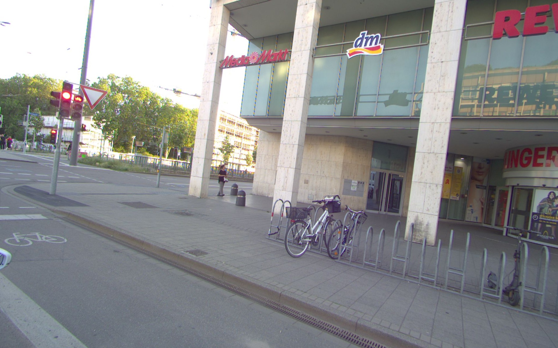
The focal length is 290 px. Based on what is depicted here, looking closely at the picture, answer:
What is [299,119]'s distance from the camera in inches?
447

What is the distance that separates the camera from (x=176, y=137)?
3921 centimetres

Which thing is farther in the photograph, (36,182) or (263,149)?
(263,149)

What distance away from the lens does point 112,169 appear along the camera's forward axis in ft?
84.9

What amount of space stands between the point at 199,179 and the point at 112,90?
75494mm

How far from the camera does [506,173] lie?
1409cm

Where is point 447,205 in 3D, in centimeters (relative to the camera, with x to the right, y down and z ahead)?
(1050, 143, 1795)

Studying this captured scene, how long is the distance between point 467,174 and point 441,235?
36.1ft

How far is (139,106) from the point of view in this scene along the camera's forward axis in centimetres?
7730

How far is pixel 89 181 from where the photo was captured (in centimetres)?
1531

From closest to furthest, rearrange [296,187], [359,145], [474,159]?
1. [296,187]
2. [359,145]
3. [474,159]

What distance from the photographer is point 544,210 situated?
12207mm

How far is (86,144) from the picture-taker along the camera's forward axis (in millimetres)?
59360

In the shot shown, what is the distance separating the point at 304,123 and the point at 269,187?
8124mm

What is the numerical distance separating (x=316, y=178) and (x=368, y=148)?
351 cm

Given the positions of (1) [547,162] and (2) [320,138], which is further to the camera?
(2) [320,138]

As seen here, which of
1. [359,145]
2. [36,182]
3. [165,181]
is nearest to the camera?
[36,182]

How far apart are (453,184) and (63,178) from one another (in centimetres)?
2227

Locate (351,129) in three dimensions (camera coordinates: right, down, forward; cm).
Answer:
(359, -255, 1454)

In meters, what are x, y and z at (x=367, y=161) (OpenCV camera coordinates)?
(5.14, -1.18, 16.95)

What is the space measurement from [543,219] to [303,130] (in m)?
10.9

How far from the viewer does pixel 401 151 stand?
19707mm

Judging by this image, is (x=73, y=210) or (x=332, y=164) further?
(x=332, y=164)
